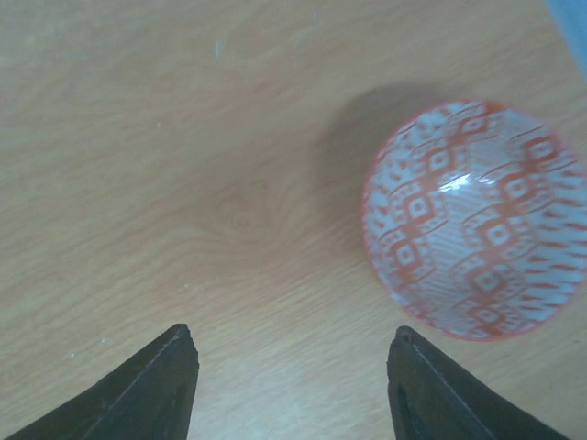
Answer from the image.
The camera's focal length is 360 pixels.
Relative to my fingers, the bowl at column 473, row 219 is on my right.
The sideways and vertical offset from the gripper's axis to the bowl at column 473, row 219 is 109 mm to the right and 24 mm down.
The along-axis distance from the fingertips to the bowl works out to 125 mm.
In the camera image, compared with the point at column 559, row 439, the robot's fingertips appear higher.
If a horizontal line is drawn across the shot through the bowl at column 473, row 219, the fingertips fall below it.
